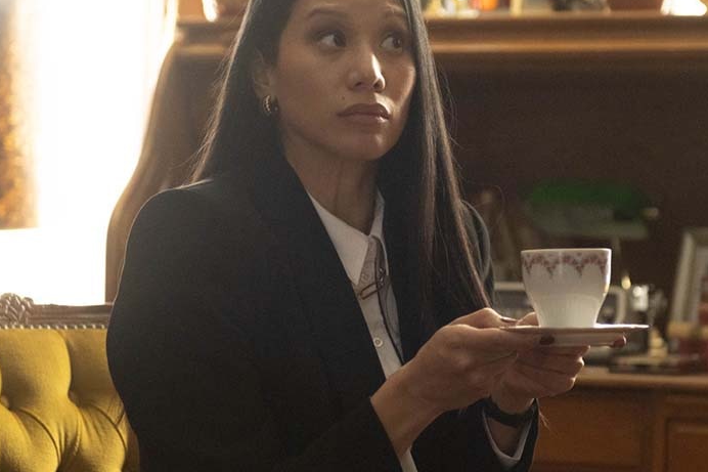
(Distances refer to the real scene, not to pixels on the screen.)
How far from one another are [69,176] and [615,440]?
1331mm

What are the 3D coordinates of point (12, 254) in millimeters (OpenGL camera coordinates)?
(-752, -40, -3383)

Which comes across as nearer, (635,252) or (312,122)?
(312,122)

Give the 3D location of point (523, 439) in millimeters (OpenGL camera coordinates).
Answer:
(195, -234, -1742)

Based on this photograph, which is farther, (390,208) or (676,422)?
(676,422)

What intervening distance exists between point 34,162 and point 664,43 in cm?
110

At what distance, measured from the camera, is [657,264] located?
2995mm

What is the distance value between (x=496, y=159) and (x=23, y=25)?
1095mm

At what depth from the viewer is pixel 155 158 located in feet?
9.38

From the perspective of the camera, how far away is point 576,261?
1.48 metres

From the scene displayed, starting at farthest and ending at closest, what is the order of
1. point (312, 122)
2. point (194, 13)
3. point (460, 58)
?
point (194, 13) > point (460, 58) > point (312, 122)

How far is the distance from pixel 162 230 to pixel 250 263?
3.9 inches

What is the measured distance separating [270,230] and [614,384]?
1.02m

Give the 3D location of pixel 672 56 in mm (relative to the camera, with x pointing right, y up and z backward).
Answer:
(559, 314, -2642)

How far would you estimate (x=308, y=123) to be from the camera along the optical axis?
170cm

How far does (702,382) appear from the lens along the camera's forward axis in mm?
2455

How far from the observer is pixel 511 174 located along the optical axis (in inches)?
122

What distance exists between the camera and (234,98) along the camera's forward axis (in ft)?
5.72

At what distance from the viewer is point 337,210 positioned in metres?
1.77

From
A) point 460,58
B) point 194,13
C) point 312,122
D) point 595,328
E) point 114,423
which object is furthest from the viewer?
point 194,13

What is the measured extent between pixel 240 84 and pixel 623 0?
1213mm

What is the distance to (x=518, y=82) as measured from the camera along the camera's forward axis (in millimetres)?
3066

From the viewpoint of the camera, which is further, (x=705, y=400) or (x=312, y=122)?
(x=705, y=400)
